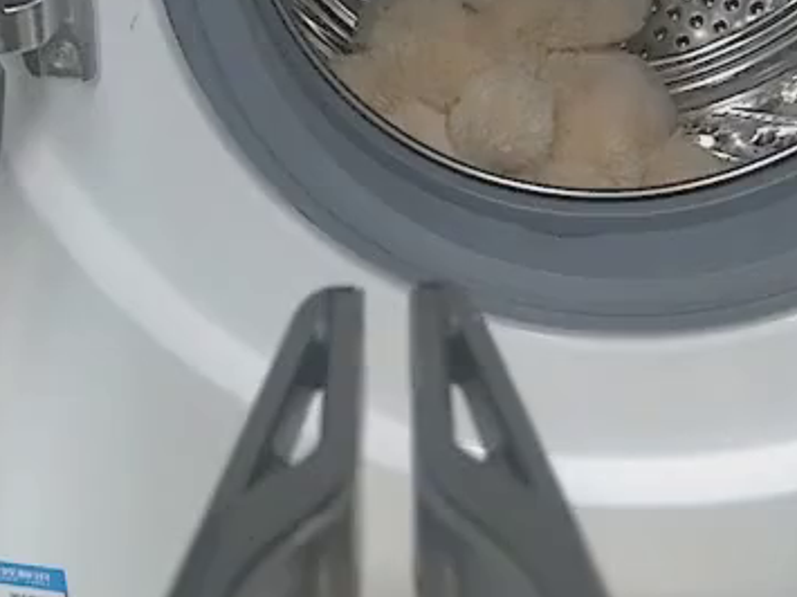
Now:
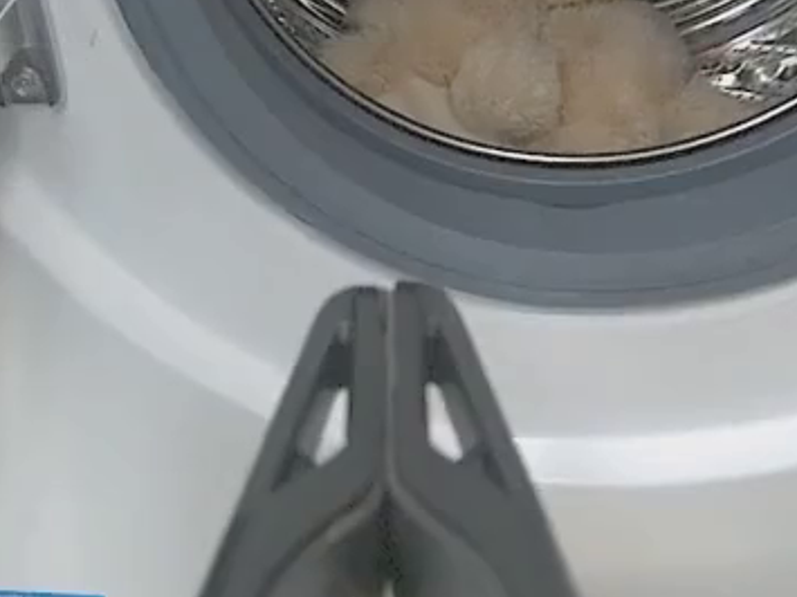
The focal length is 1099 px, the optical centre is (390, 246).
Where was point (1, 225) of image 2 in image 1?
[20, 190]
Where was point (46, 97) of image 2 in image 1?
[80, 72]
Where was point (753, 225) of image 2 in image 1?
[728, 264]
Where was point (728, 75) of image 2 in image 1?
[707, 136]
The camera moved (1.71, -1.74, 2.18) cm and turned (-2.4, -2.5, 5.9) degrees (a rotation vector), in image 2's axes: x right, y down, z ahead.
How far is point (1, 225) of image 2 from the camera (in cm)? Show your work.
Same point in image 1: (20, 190)
Lens distortion: small
With the camera's turn undone = (20, 190) rotated by (2.4, 2.5, -5.9) degrees = (66, 180)
Parallax in x = 66 - 1 = 65 px
Pixels from centre = 66 - 390 = -324 px
Depth = (focal length * move right - pixels from centre * move ahead) / parallax = (1099 * 1.71 - (-324) * 2.18) / 65 = (1879.29 - (-706.32)) / 65 = 2585.61 / 65 = 39.8 cm
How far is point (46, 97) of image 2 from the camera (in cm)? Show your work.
Same point in image 1: (80, 72)
Lens distortion: small
With the camera's turn undone = (80, 72) rotated by (2.4, 2.5, -5.9) degrees = (111, 57)
Parallax in x = 111 - 46 = 65 px
Pixels from centre = 111 - 390 = -279 px
Depth = (focal length * move right - pixels from centre * move ahead) / parallax = (1099 * 1.71 - (-279) * 2.18) / 65 = (1879.29 - (-608.22)) / 65 = 2487.51 / 65 = 38.3 cm
